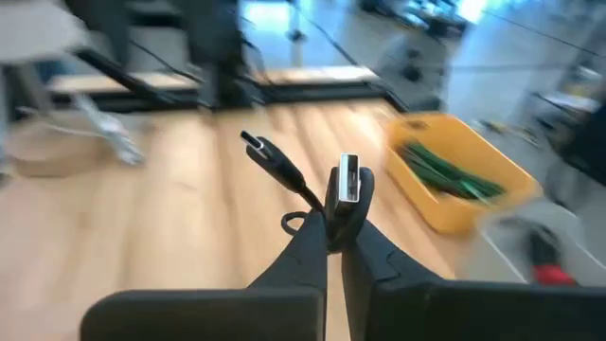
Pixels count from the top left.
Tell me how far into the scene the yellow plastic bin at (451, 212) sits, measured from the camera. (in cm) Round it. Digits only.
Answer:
40
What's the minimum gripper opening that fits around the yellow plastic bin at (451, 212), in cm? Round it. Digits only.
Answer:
20
